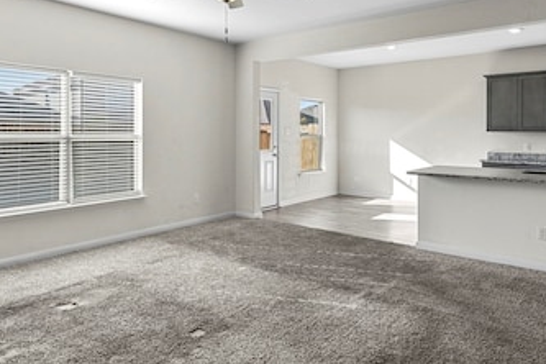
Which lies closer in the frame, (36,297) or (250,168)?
(36,297)

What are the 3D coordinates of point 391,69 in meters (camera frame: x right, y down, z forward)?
(2.25, -2.17, 8.49)

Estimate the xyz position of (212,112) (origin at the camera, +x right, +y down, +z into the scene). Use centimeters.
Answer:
(-88, -104, 654)

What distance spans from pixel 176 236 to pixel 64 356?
292cm

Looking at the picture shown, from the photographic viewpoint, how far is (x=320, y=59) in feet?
26.8

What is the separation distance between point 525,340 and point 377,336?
0.91 metres

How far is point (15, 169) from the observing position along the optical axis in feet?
14.8

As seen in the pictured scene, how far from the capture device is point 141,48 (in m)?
5.48

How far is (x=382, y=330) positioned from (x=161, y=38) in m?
4.38

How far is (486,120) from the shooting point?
24.3 feet

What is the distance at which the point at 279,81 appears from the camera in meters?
7.81

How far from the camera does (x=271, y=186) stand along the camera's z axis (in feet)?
25.8

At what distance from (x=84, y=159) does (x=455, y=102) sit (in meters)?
6.01

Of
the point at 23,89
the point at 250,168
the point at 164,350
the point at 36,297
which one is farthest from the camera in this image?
the point at 250,168

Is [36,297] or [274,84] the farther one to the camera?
[274,84]

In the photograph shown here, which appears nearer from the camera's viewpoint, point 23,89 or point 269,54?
point 23,89

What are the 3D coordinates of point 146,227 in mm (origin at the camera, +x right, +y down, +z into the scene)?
(-1572, 528, 5810)

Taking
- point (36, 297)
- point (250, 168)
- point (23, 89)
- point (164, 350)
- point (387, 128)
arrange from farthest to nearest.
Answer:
point (387, 128)
point (250, 168)
point (23, 89)
point (36, 297)
point (164, 350)

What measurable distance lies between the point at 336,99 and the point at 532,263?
5.55 metres

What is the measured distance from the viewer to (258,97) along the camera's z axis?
6.75 m

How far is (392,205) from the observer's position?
810 centimetres

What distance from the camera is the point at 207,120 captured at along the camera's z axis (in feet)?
21.3

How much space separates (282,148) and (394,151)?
7.24ft
